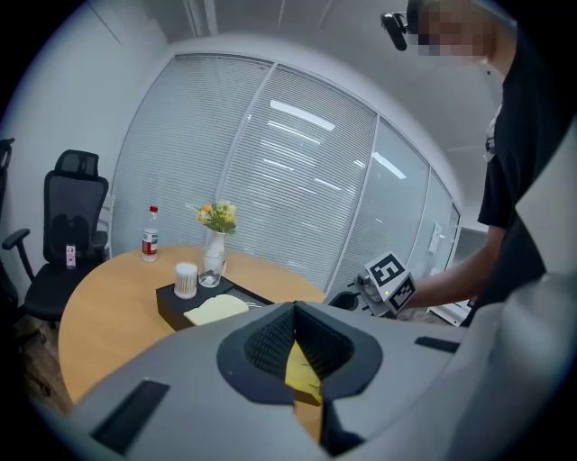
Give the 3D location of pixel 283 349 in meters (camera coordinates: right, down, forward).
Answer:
(-0.005, 0.086, 0.080)

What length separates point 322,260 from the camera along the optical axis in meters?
1.144

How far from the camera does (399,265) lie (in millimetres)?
189

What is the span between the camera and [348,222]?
44.57 inches

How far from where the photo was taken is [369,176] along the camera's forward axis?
109.5 centimetres

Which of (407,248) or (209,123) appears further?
(407,248)

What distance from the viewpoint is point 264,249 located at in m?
1.020

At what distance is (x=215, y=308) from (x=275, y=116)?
1221 millimetres

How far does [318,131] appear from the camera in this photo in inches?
37.06

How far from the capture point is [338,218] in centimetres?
110.5

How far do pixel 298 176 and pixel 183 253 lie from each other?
0.913 metres

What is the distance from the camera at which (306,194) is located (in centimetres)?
101.6

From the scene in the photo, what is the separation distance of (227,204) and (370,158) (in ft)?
4.183

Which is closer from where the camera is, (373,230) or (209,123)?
(209,123)

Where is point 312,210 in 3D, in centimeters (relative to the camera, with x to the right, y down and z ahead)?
(17.5, -17.1, 104.6)

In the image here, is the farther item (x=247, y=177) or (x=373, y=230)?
(x=373, y=230)

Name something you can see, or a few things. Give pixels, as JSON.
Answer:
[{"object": "yellow container", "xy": [302, 369]}]

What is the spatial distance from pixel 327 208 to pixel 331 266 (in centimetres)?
52.3
